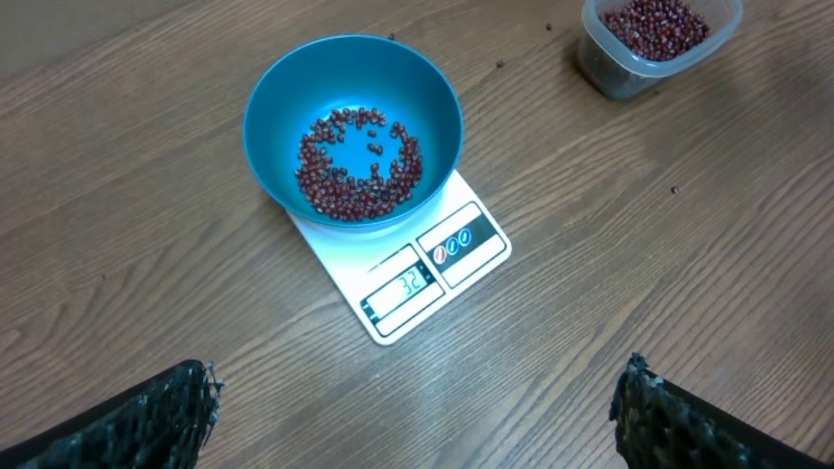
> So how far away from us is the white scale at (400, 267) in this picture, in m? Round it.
0.37 m
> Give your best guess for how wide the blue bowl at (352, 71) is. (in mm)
167 mm
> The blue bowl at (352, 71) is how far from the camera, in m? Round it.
0.37 m
